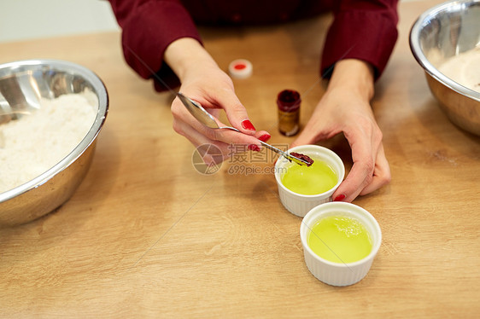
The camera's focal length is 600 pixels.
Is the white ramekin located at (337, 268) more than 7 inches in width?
No.

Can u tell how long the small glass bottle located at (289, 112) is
Roughly 2.4 inches.

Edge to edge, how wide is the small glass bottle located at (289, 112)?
Roughly 1.0 inches.

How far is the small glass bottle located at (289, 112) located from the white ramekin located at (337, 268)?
Roughly 9.3 inches.

